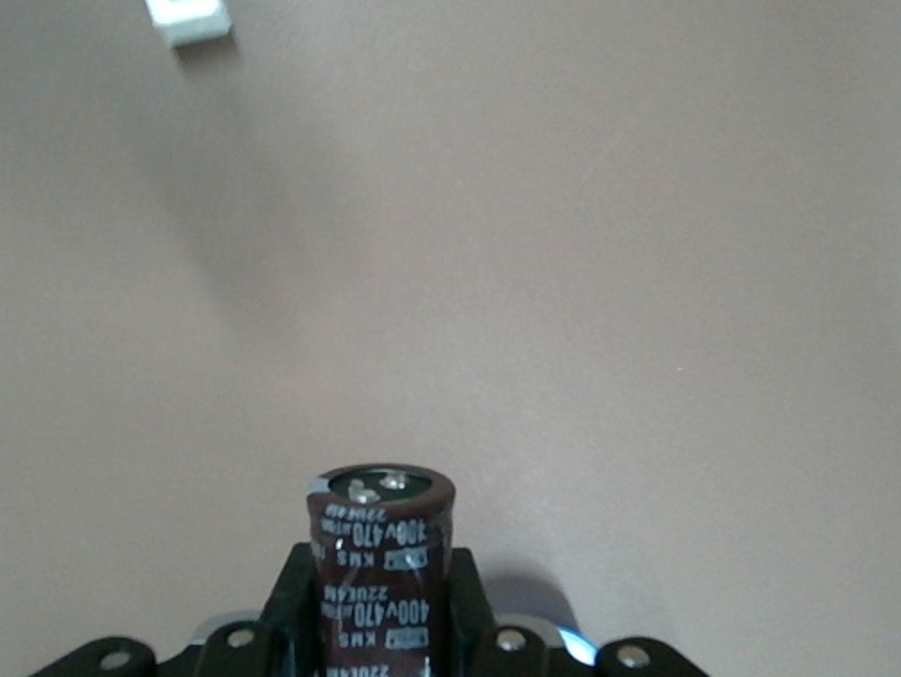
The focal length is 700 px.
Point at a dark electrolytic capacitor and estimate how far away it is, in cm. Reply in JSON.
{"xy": [379, 518], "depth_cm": 12.7}
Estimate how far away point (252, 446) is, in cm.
31.0
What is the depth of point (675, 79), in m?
0.299
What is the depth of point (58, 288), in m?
0.288
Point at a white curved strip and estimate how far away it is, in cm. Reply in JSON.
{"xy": [189, 17], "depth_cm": 25.3}
